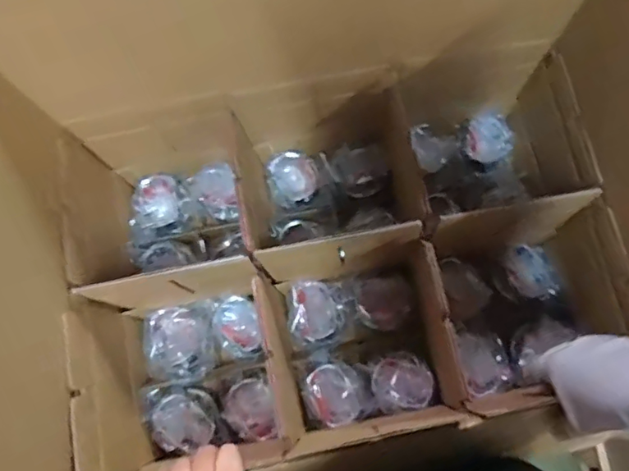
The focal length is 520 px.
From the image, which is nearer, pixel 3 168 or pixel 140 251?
pixel 3 168

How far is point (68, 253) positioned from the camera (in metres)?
0.525

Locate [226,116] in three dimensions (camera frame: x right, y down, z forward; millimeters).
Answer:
(-93, -127, 562)

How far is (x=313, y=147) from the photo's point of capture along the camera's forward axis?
0.691 meters

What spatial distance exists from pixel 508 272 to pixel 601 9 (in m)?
0.308

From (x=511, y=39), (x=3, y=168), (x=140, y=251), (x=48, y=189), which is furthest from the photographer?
(x=140, y=251)

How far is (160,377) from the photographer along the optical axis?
61.8 cm

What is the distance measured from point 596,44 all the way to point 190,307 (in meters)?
0.520

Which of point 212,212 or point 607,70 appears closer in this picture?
point 607,70

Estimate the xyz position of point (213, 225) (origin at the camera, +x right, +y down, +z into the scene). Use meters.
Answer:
(-0.132, -0.013, 0.699)

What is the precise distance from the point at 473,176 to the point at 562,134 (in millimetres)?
161

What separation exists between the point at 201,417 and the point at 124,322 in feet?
0.462

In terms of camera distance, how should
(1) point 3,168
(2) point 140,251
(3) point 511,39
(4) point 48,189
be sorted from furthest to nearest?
(2) point 140,251, (3) point 511,39, (4) point 48,189, (1) point 3,168

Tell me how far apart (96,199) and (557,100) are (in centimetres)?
53.1

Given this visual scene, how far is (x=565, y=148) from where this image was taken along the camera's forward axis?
1.866 feet

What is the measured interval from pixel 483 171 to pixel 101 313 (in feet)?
1.651

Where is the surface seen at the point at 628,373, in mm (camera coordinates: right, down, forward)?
(262, 115, 420)

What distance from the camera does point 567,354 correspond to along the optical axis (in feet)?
1.531

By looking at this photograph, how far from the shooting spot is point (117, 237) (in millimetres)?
635

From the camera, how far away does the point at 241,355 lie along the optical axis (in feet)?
2.064

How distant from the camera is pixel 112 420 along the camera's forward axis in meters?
0.536

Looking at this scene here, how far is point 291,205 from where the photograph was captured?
0.687 metres

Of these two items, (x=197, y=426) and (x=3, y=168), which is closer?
(x=3, y=168)
